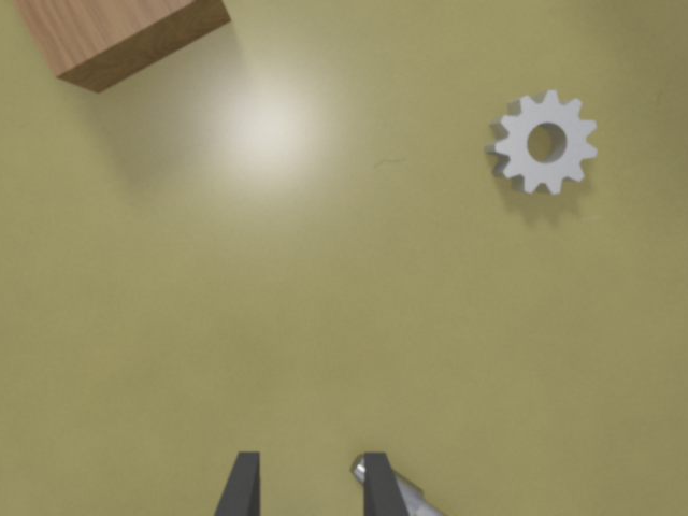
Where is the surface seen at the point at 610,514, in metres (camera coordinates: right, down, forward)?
(0.092, 0.089, 0.222)

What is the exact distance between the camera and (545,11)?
0.197m

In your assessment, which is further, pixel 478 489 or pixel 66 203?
pixel 478 489

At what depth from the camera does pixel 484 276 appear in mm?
207

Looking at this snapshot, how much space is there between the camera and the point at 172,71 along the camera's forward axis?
19.1cm

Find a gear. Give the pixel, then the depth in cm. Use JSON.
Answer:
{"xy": [560, 135], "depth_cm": 19.4}

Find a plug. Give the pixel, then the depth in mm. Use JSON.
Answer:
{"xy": [407, 490], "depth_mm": 206}

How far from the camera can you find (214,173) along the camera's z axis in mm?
197

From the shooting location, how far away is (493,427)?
0.215 metres

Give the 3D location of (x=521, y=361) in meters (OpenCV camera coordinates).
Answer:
(0.059, 0.035, 0.212)

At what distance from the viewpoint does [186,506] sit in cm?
21.2

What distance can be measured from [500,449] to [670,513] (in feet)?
0.213

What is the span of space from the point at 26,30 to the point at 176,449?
142mm

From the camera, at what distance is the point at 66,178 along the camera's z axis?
194mm

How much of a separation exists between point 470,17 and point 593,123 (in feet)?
0.162

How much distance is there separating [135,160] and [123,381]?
7.3 centimetres

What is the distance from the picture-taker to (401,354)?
0.209 meters
